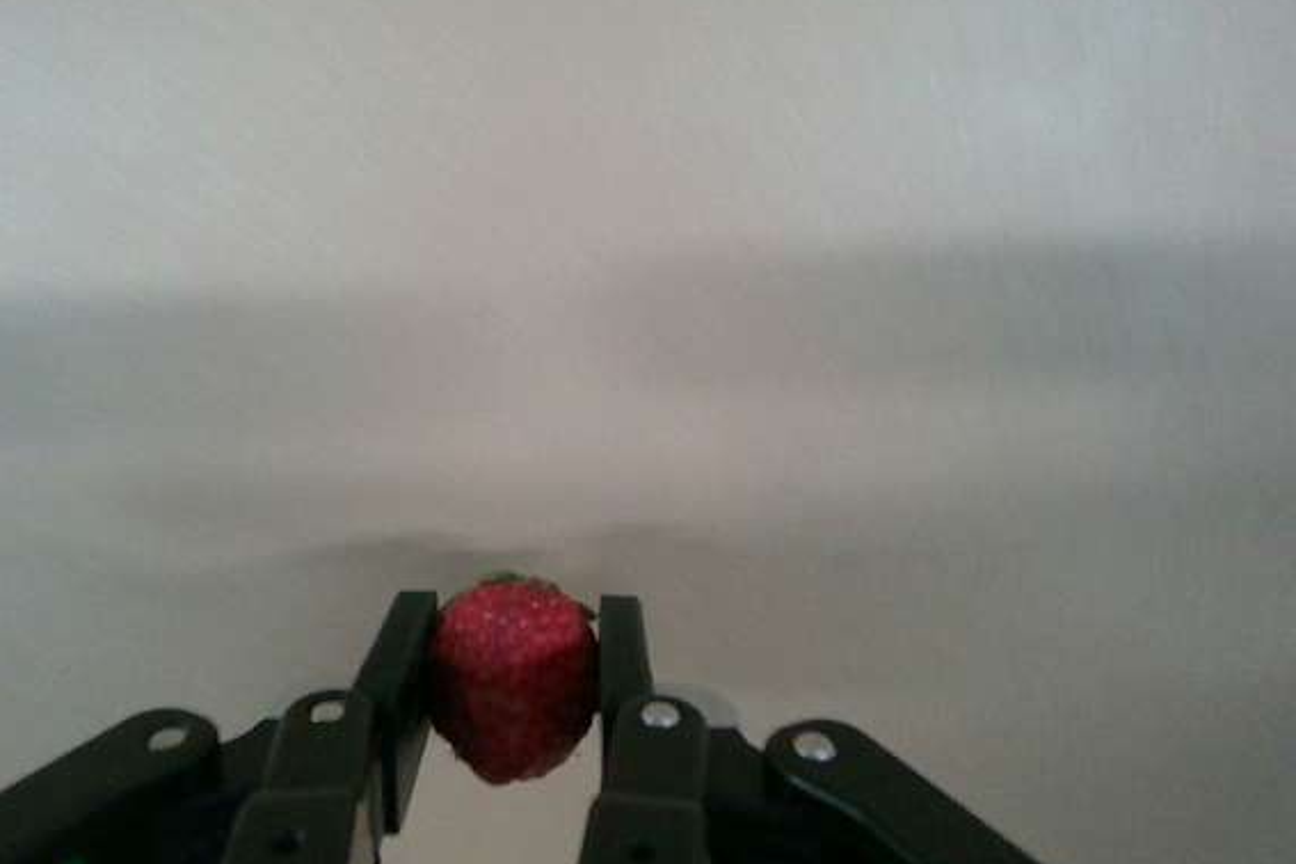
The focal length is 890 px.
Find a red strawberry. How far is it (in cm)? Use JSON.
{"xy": [510, 650], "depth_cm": 14.0}
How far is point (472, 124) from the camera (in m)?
0.19
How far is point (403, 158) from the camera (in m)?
0.19
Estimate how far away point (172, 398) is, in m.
0.20
